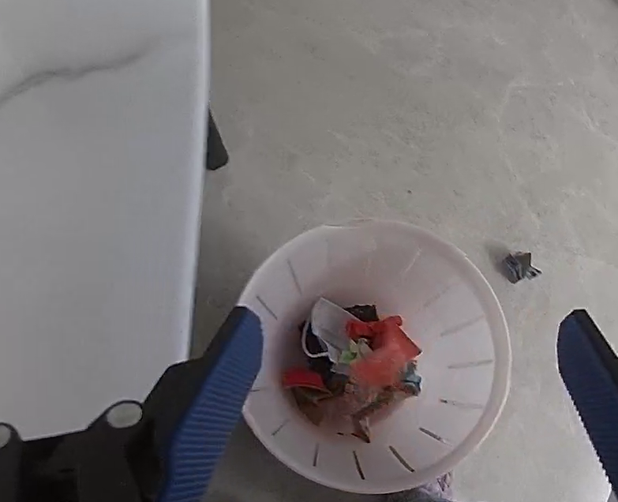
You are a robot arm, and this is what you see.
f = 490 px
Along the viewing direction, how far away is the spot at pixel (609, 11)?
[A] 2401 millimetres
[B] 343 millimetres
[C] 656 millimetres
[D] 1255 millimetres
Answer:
D
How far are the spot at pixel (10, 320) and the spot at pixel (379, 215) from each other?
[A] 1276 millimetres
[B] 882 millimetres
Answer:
B
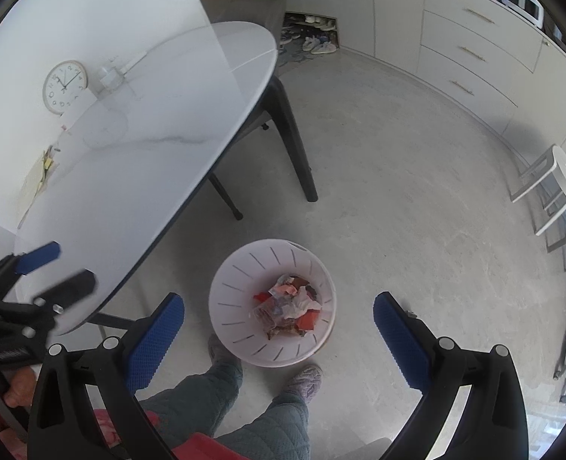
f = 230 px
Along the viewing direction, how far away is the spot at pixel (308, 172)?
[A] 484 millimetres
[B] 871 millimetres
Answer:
B
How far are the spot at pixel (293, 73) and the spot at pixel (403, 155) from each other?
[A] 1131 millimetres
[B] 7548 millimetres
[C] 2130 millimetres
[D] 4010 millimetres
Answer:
A
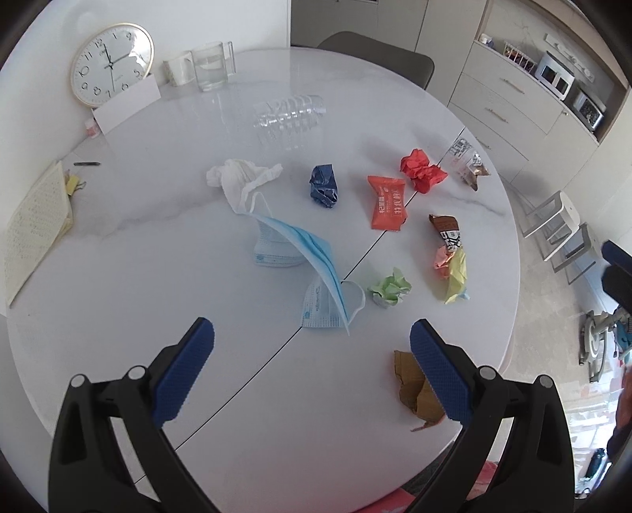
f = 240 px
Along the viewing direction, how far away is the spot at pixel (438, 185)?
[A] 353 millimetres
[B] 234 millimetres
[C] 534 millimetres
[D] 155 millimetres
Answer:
A
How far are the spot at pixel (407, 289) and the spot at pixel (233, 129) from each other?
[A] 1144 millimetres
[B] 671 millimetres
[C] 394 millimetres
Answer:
C
